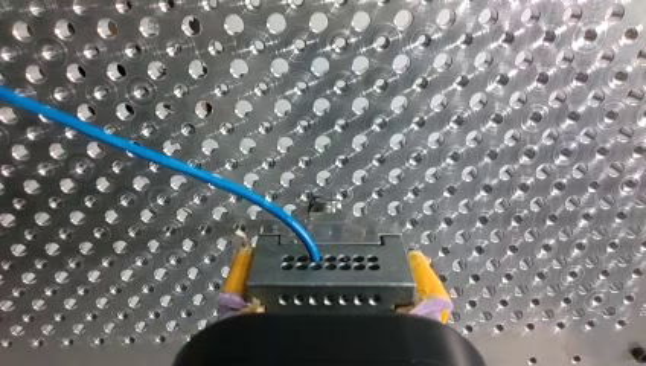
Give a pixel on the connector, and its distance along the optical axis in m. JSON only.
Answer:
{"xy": [328, 279], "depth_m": 0.113}

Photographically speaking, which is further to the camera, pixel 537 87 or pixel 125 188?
pixel 125 188

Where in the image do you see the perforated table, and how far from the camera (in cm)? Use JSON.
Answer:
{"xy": [495, 115], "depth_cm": 23.8}

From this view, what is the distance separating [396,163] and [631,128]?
0.406 feet

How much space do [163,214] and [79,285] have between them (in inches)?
2.99

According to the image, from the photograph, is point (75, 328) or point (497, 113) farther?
point (75, 328)

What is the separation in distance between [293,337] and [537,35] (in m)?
0.21

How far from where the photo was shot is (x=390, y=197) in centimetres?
25.8

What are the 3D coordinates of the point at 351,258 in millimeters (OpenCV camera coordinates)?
(7, 17, 121)

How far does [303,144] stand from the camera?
0.800ft

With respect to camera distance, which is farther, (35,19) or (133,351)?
(133,351)

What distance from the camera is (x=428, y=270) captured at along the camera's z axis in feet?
0.41

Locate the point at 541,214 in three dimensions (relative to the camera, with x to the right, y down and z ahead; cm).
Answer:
(12.4, 1.1, 26.3)

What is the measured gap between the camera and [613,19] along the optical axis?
218 mm

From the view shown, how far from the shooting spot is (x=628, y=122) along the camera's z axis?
0.24 m

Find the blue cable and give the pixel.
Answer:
(151, 156)

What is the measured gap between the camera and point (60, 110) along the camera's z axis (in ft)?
0.77

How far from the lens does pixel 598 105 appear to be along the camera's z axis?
236 mm

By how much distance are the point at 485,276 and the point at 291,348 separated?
0.23 meters

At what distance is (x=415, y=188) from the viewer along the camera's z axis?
0.26 meters
